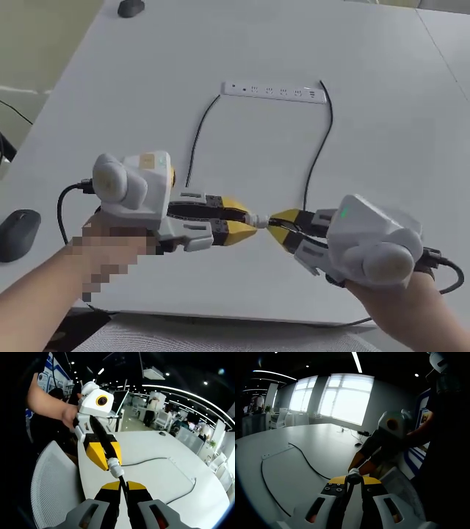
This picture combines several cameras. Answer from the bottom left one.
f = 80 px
Looking through the camera, the spot at pixel column 138, row 399 is about 460.9 centimetres away.
Out of the spot at pixel column 148, row 472 and the spot at pixel column 144, row 419, closest to the camera is the spot at pixel column 148, row 472.
Between the spot at pixel column 92, row 436 and the gland at pixel column 114, row 465, the distance is 6.4 centimetres.
The gland at pixel column 114, row 465 appears at a camera distance of 12.2 centimetres.
Comparing the spot at pixel column 181, row 454 with the spot at pixel column 92, row 436, the nearer to the camera is the spot at pixel column 92, row 436.
